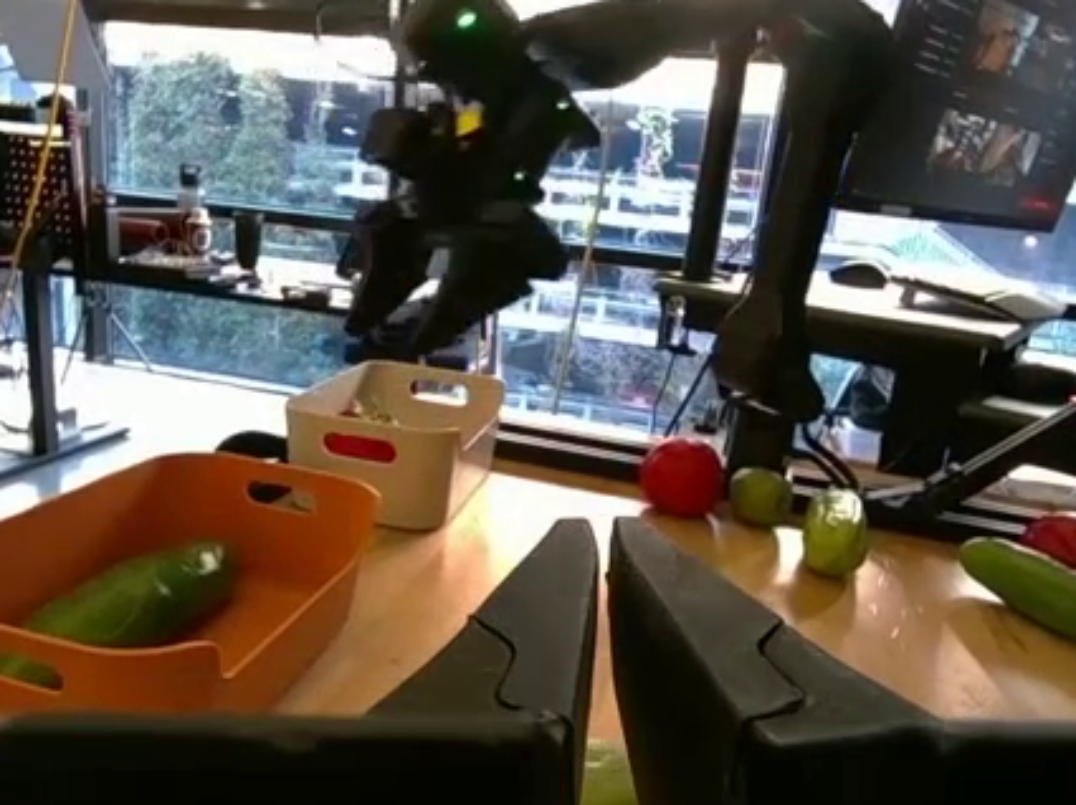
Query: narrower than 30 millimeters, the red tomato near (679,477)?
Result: no
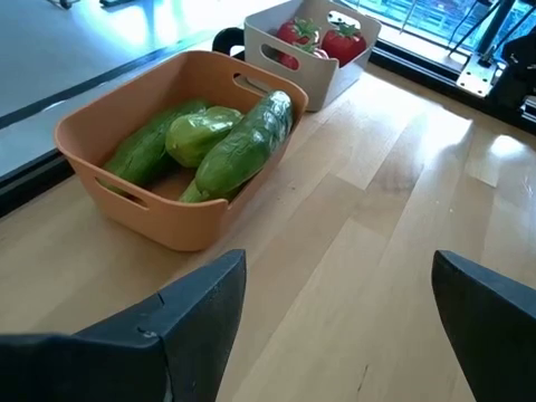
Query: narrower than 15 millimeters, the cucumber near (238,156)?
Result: no
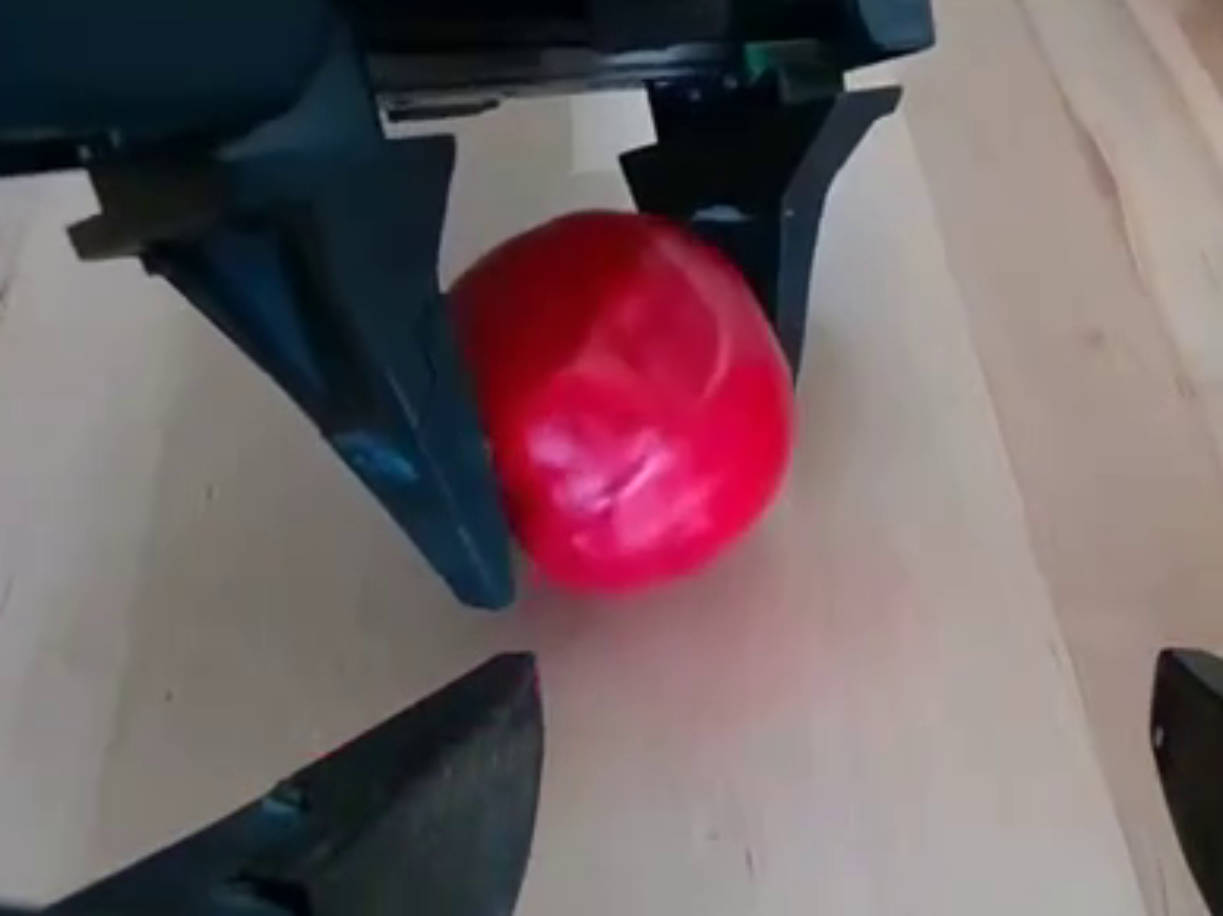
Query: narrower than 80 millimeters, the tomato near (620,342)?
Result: yes
